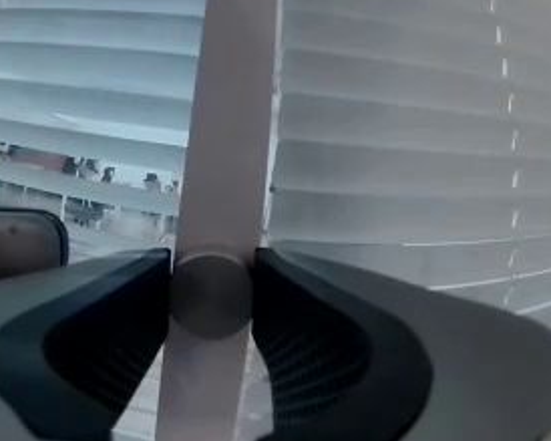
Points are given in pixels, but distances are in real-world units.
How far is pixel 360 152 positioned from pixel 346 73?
0.045 meters

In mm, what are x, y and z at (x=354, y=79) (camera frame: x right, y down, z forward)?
(48, -75, 159)

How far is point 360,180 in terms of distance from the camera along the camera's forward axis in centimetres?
16.9

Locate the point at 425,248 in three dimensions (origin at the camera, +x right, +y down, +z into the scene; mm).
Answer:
(89, 20, 190)

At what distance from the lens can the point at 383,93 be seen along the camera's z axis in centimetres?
16.4

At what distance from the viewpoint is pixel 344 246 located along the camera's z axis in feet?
0.579

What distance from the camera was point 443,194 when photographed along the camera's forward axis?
0.184 meters

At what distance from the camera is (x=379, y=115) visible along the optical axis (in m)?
0.166

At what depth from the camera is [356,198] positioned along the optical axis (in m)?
0.170

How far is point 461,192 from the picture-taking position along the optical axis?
0.616 ft

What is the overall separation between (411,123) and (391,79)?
29mm

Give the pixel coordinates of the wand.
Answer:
[226,37]

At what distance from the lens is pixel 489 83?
7.54 inches
